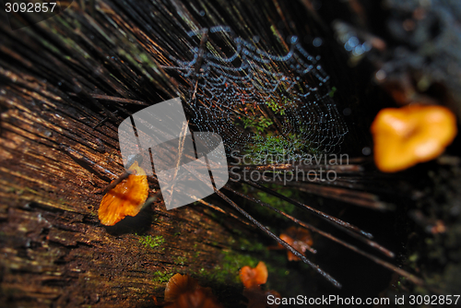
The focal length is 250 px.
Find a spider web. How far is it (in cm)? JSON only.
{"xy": [260, 96], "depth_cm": 9.4}
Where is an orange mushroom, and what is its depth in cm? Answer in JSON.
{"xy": [411, 136], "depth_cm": 5.9}
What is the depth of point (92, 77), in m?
0.080
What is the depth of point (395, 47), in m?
0.059
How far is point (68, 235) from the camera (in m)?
0.080
